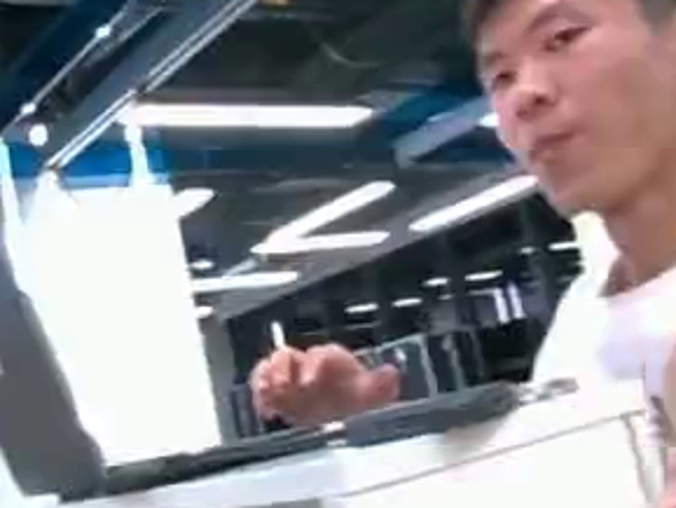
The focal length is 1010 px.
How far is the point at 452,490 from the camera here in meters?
0.462

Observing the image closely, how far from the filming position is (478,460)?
0.472 metres

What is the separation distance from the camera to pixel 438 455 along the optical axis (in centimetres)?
46.0

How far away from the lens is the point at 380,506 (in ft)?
1.451
